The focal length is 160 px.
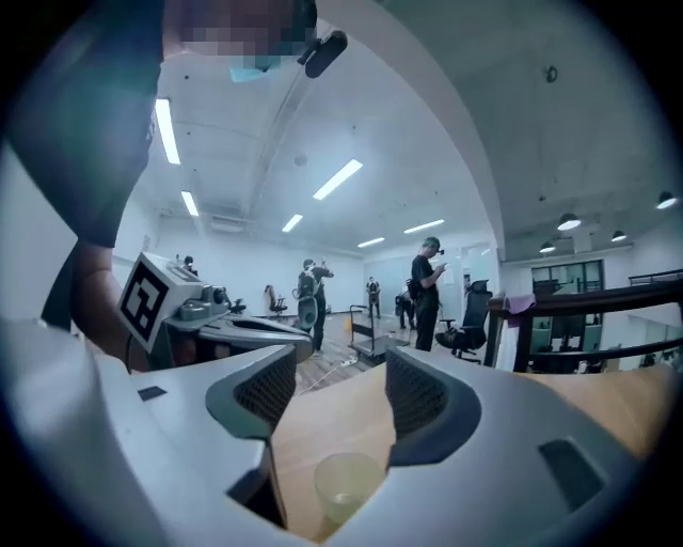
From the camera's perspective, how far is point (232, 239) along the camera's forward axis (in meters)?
4.84

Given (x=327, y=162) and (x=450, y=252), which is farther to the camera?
(x=450, y=252)

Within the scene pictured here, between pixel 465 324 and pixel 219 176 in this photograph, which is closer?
pixel 465 324

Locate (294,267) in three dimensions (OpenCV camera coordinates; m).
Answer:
(-1.820, -0.094, 5.863)

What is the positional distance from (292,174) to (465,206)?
15.782ft

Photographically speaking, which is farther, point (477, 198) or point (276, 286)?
point (276, 286)

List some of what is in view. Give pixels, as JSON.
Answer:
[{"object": "cup", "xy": [344, 487]}]

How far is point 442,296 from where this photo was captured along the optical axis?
4.53 metres

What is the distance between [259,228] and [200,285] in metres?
5.88

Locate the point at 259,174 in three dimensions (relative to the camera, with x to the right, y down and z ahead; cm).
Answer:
(-175.4, -202.6, 289.0)

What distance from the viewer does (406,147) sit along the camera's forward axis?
2436mm

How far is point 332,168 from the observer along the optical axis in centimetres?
307.9

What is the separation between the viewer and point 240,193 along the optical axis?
353.7cm

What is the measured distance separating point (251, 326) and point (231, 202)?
5142mm

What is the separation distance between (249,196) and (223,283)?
2969 millimetres

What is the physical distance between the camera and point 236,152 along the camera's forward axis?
88.63 inches

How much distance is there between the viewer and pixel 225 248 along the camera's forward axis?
4.71 metres

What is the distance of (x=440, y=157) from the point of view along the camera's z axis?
98.70 inches
